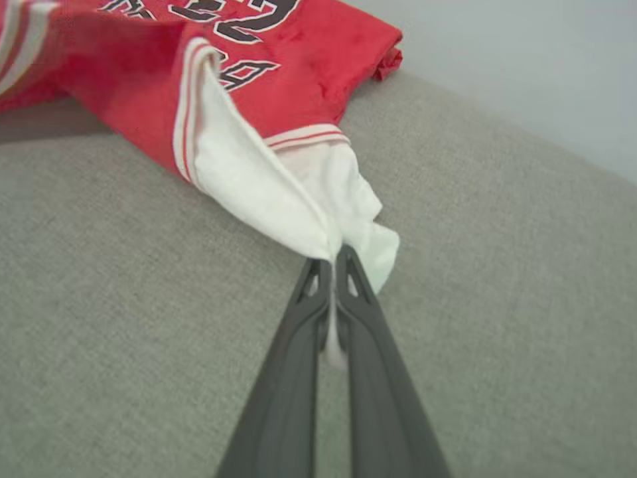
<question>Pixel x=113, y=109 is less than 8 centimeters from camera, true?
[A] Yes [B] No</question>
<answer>[B] No</answer>
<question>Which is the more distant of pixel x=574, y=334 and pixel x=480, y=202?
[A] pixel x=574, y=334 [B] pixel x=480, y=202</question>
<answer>[B] pixel x=480, y=202</answer>
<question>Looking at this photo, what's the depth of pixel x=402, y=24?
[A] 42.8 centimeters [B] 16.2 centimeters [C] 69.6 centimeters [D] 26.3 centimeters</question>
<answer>[A] 42.8 centimeters</answer>
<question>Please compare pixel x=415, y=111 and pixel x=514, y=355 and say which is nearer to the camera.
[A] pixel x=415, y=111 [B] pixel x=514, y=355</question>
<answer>[B] pixel x=514, y=355</answer>
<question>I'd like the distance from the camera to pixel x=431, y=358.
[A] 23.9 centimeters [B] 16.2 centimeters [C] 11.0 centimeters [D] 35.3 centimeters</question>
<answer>[B] 16.2 centimeters</answer>
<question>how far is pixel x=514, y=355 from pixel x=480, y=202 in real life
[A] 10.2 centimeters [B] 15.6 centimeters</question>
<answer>[A] 10.2 centimeters</answer>
